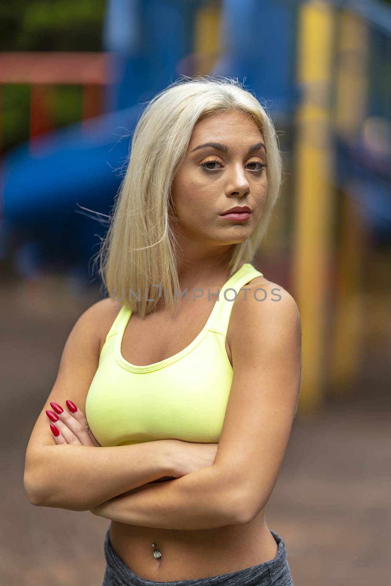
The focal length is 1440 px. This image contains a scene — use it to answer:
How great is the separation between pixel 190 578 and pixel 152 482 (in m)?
0.25

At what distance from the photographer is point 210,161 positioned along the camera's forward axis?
3566mm

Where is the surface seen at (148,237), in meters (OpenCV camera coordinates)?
(-0.12, -0.15, 3.80)

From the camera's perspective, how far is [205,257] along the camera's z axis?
12.7ft

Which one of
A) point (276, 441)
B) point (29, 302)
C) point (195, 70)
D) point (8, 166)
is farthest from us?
point (29, 302)

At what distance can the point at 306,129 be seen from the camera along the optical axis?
1380cm

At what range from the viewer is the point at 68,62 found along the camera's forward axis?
1132 inches

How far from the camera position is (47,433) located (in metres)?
3.79

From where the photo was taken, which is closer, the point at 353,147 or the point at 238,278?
the point at 238,278

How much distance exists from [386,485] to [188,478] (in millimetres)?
7949

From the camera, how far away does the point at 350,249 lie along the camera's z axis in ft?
57.4

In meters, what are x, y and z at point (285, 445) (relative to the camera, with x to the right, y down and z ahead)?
(0.21, 0.35, 3.31)

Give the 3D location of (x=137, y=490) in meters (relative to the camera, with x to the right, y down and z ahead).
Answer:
(-0.14, 0.47, 3.44)

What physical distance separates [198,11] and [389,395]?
488cm

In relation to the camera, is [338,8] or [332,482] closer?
[332,482]

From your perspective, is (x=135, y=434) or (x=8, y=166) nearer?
(x=135, y=434)

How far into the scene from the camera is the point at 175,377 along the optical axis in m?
3.36

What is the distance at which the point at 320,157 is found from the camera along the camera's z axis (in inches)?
546

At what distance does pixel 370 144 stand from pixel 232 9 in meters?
5.84

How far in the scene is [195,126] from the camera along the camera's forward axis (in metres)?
3.60

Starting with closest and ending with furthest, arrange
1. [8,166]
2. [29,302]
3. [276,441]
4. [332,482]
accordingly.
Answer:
1. [276,441]
2. [332,482]
3. [8,166]
4. [29,302]

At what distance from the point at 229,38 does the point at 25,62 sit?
52.0ft

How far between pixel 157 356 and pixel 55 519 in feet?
20.4
